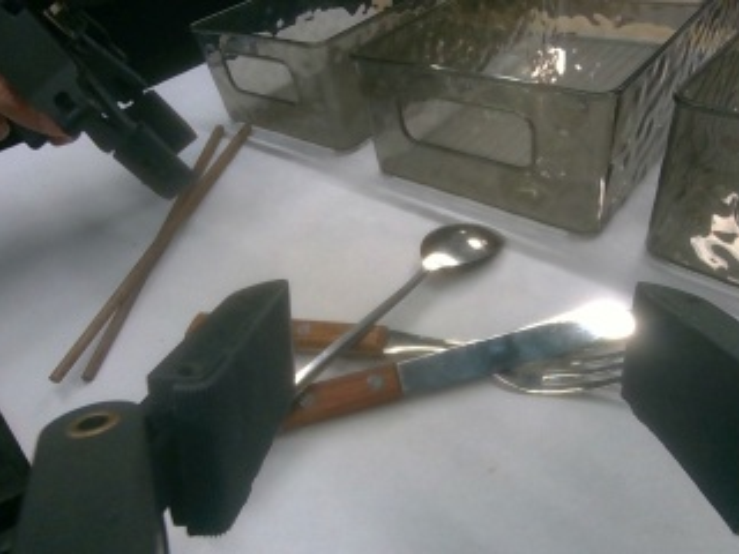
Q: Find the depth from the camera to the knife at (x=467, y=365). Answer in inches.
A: About 7.7 inches.
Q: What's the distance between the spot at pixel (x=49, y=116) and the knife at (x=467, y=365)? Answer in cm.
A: About 22.6 centimeters.
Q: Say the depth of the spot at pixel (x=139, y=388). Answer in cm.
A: About 23.5 centimeters.
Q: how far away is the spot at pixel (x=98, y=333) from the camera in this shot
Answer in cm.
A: About 26.9 centimeters.
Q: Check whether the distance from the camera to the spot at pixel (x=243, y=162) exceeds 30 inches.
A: No.
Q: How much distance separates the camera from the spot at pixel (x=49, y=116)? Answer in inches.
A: About 9.8 inches.
